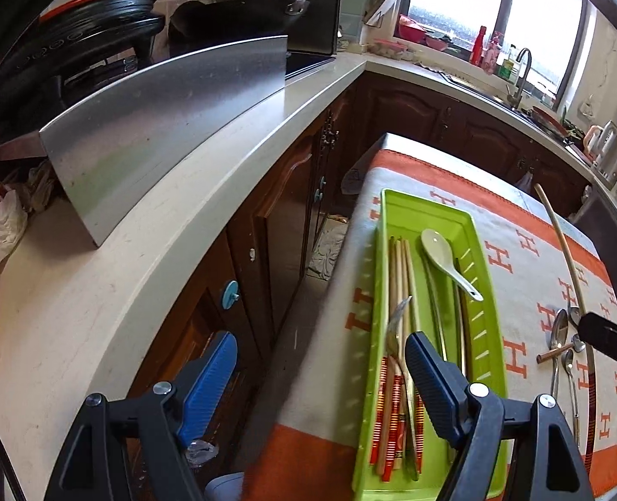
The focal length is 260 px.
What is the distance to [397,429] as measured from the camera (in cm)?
15.7

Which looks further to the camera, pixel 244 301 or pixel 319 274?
pixel 319 274

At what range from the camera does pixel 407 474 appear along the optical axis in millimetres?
134

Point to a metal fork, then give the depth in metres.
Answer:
[398, 319], 0.214 metres

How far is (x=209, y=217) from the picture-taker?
175mm

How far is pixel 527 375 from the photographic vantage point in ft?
0.616

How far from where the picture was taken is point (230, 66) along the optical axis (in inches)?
8.17

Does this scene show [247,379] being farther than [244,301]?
Yes

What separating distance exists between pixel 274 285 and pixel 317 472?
1.357 feet

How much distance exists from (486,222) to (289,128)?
31.9 centimetres

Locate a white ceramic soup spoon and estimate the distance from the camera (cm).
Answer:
(443, 255), 26.4 cm

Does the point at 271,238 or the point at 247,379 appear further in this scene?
the point at 247,379

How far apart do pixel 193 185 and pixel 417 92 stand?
34.59 inches

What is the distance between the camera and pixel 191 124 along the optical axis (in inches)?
7.51

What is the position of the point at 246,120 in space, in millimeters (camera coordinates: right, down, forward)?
(-68, -143, 256)

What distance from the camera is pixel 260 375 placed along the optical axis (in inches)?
25.16

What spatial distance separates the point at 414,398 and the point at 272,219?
31.6 cm

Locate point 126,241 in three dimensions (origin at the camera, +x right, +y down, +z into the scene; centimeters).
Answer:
(-11.5, -0.7, 13.7)

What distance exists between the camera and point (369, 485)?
13.0cm
